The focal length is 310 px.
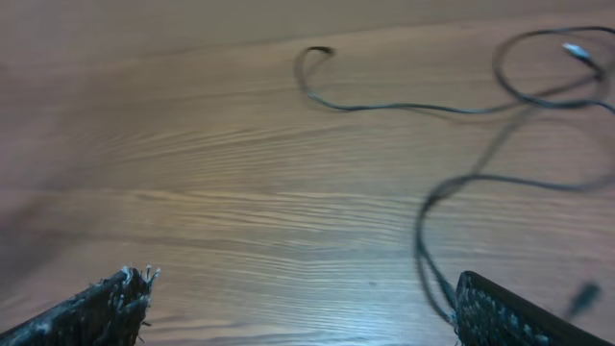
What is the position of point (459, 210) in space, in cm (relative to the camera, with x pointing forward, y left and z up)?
(36.0, -17.9, -4.5)

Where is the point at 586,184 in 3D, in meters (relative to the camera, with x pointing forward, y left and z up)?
(0.348, -0.318, -0.014)

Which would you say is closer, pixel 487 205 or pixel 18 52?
pixel 487 205

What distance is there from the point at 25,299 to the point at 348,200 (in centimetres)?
43.7

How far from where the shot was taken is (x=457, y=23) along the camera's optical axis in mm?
568

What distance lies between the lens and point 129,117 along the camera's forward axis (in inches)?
23.35

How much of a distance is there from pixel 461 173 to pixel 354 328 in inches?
8.87

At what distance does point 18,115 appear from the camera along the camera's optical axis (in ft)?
2.228

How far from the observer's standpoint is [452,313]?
0.982 feet

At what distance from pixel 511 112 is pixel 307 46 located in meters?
0.377

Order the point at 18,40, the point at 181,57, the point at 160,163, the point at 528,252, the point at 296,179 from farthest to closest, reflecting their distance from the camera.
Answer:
the point at 18,40
the point at 181,57
the point at 160,163
the point at 296,179
the point at 528,252

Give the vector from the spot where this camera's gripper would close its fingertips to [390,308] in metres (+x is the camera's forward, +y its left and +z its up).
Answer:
(0.218, -0.087, -0.103)

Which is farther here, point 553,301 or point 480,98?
point 480,98

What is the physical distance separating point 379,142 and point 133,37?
0.616 metres

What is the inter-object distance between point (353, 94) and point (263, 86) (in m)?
0.166

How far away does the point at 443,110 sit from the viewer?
45.0 cm

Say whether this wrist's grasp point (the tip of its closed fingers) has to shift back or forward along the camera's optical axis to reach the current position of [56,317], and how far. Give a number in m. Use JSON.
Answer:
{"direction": "back", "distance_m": 0.032}

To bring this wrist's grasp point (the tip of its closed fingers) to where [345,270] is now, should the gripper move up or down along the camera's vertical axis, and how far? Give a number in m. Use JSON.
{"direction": "down", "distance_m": 0.075}

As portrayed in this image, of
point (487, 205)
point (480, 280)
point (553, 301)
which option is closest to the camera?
point (480, 280)

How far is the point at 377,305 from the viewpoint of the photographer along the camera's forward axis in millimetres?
317

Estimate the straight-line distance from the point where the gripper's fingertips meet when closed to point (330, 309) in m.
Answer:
0.255

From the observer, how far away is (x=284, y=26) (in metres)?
0.630

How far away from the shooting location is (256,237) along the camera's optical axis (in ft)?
1.277

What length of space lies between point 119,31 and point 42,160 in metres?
0.325

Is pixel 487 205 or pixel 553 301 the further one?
pixel 487 205

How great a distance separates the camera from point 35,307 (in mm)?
391

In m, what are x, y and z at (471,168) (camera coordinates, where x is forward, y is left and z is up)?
(0.388, -0.208, 0.003)
